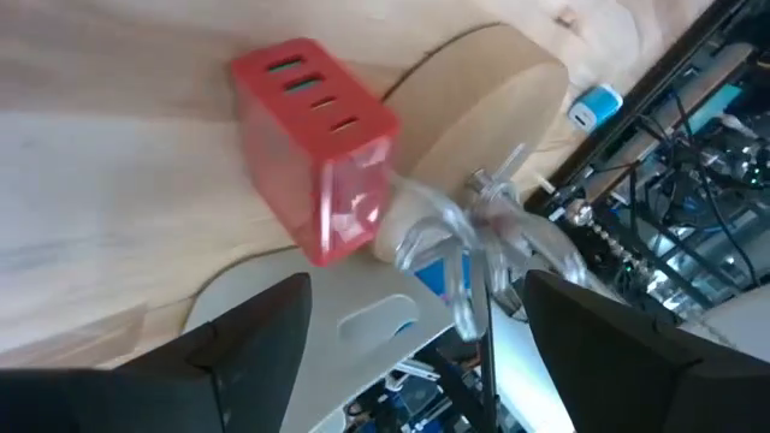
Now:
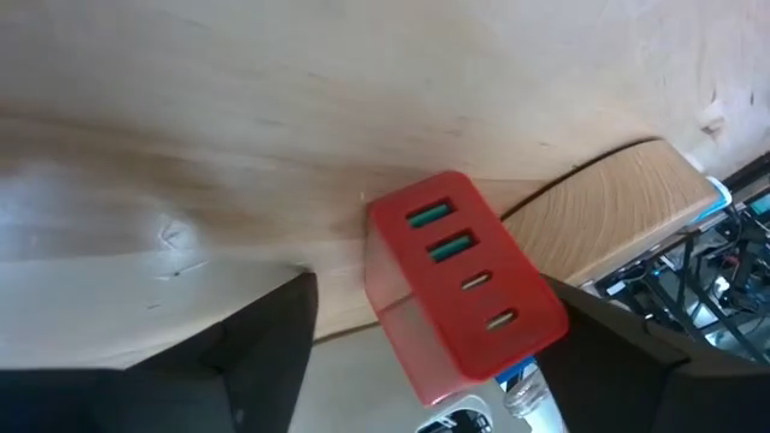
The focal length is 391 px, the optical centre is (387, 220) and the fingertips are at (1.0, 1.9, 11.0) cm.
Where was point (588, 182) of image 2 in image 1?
[440, 64]
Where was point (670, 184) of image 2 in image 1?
[508, 55]
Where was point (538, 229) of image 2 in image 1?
[406, 111]
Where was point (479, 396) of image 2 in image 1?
[407, 295]
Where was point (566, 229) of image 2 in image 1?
[426, 106]
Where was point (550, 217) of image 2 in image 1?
[413, 98]
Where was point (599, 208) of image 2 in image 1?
[451, 83]
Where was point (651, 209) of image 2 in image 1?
[493, 77]
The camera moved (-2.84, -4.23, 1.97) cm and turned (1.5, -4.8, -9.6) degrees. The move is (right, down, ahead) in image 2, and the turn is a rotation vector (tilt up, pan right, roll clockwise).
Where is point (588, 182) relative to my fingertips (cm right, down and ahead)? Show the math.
Match in image 1: (440, 64)
Lens distortion: small
With the camera's turn undone = (440, 64) rotated by (-1.5, 4.8, 9.6) degrees = (498, 87)
Disparity in y = 87 - 182 = -95 px
Pixels from centre = 87 - 220 = -133 px
Depth = (focal length × move down - pixels from centre × move ahead) / disparity = (391 × (-4.23) - (-133) × 1.97) / (-95) = (-1653.93 - (-262.01)) / (-95) = -1391.92 / (-95) = 14.7 cm
Right of the camera = (x - centre x) × depth / focal length = (588 - 387) × 14.7 / 391 = 7.6 cm
Down from the camera = (y - centre y) × depth / focal length = (182 - 220) × 14.7 / 391 = -1.4 cm
Offset = (right, down, depth) - fingertips = (7.6, -1.4, 14.7) - (1.0, 1.9, 11.0) = (6.6, -3.3, 3.7) cm
Between the fingers? no
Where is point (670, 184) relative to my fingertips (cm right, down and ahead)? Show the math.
Match in image 1: (508, 55)
Lens distortion: small
With the camera's turn undone = (508, 55) rotated by (-1.5, 4.8, 9.6) degrees = (569, 87)
Disparity in x = 569 - 670 = -101 px
Pixels from centre = 569 - 387 = 182 px
Depth = (focal length × move right - pixels from centre × move ahead) / disparity = (391 × (-2.84) - 182 × 1.97) / (-101) = (-1110.44 - 358.54) / (-101) = -1468.98 / (-101) = 14.5 cm
Right of the camera = (x - centre x) × depth / focal length = (670 - 387) × 14.5 / 391 = 10.5 cm
Down from the camera = (y - centre y) × depth / focal length = (184 - 220) × 14.5 / 391 = -1.3 cm
Offset = (right, down, depth) - fingertips = (10.5, -1.3, 14.5) - (1.0, 1.9, 11.0) = (9.5, -3.2, 3.5) cm
Between the fingers? no
